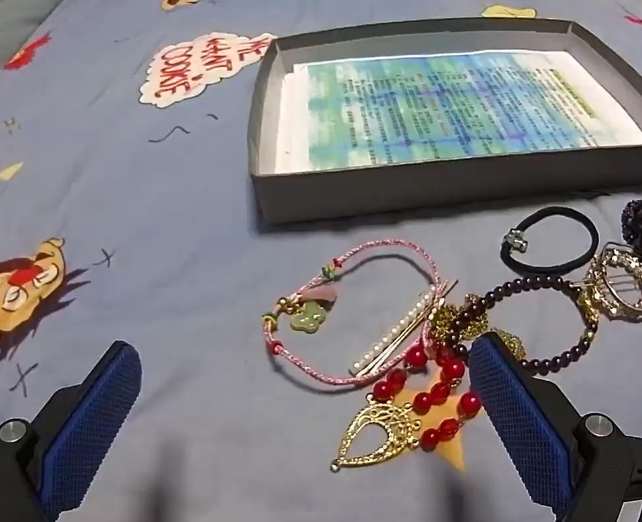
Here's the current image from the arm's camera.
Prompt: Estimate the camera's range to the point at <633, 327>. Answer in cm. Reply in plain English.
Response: I'd estimate 15.3 cm.

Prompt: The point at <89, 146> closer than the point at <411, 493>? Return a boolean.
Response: False

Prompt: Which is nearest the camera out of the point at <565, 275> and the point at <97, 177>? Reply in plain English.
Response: The point at <565, 275>, I think.

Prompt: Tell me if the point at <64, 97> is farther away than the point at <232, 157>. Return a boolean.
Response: True

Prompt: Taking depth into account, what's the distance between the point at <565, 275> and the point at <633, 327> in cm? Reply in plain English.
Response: The distance is about 4.6 cm.

